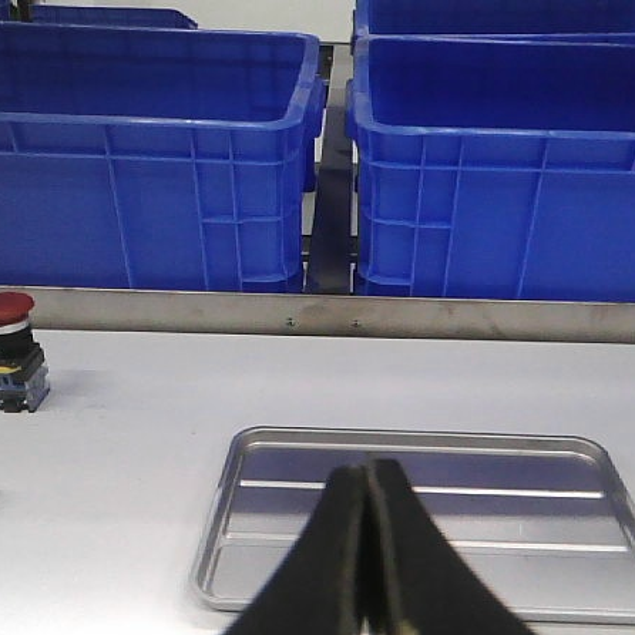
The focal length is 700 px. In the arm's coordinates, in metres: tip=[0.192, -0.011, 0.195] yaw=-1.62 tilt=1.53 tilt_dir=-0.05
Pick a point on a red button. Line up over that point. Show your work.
Red button: pixel (7, 306)
Spot straight below the gripper: below the image
Offset right in the image: about -0.228 m
Offset up in the image: about 0.332 m
Image right, in the arm's axes = (cos(yaw), sin(yaw)) = (cos(-1.62), sin(-1.62)) = (-0.049, -0.999)
Image up, in the arm's axes = (-sin(yaw), cos(yaw)) = (0.999, -0.049)
Move = offset right * image right + offset up * image up = -0.228 * (-0.049, -0.999) + 0.332 * (0.999, -0.049) = (0.343, 0.212) m
Goal = tip + move = (0.192, -0.011) + (0.343, 0.212) = (0.535, 0.201) m
Length of the move = sqrt(0.343^2 + 0.212^2) = 0.403 m
Lined up to begin with (within 0.02 m)? 0.403 >= 0.02, so no
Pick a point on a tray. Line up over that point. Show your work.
Tray: pixel (536, 511)
Spot straight below the gripper: below the image
Offset right in the image: about 0.105 m
Offset up in the image: about 0.235 m
Image right, in the arm's axes = (cos(yaw), sin(yaw)) = (cos(-1.62), sin(-1.62)) = (-0.049, -0.999)
Image up, in the arm's axes = (-sin(yaw), cos(yaw)) = (0.999, -0.049)
Move = offset right * image right + offset up * image up = 0.105 * (-0.049, -0.999) + 0.235 * (0.999, -0.049) = (0.230, -0.116) m
Goal = tip + move = (0.192, -0.011) + (0.230, -0.116) = (0.422, -0.127) m
Length of the move = sqrt(0.230^2 + (-0.116)^2) = 0.258 m
Lined up to begin with (within 0.02 m)? 0.258 >= 0.02, so no
